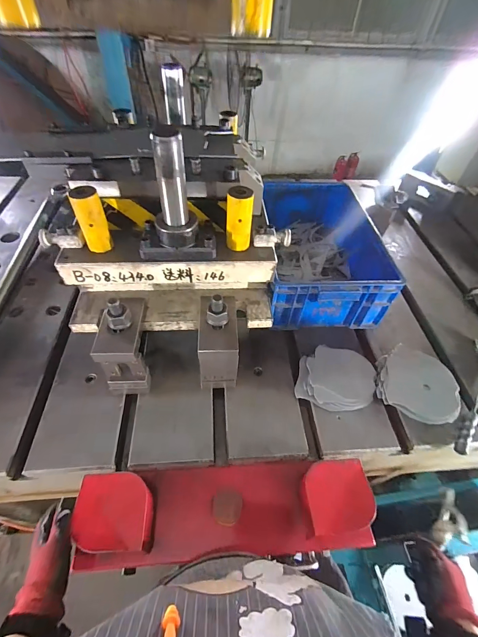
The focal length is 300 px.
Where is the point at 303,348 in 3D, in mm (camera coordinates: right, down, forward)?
(174, 81, 812)

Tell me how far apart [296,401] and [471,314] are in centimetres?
63.3

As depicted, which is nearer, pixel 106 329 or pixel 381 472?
pixel 106 329

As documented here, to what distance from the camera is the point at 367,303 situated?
0.76 meters

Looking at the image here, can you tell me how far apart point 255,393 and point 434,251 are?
88.9cm

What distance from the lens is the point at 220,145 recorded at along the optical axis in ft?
2.33

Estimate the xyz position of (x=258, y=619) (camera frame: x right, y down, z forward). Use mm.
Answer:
(16, 249, 248)

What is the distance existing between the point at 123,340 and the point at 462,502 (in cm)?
196.8

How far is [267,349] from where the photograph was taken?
793 millimetres

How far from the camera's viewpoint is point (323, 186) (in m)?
1.01

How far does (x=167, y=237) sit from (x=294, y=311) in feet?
1.20

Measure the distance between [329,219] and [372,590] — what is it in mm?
1103

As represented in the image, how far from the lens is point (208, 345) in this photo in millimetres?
591

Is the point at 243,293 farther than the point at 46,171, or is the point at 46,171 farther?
the point at 46,171

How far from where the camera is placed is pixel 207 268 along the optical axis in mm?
635

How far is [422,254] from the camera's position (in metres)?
1.09

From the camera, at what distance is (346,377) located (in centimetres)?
70.9

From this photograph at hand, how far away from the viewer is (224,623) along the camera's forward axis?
0.804ft

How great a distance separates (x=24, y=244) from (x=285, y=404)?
94.7 cm

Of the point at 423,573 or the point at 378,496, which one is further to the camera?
the point at 378,496

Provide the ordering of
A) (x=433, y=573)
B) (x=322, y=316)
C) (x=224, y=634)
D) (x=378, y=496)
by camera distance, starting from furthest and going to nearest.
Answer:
(x=378, y=496), (x=322, y=316), (x=433, y=573), (x=224, y=634)

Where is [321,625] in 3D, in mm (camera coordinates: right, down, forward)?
(66, 248, 242)

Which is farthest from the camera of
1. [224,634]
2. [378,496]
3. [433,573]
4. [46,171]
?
[378,496]
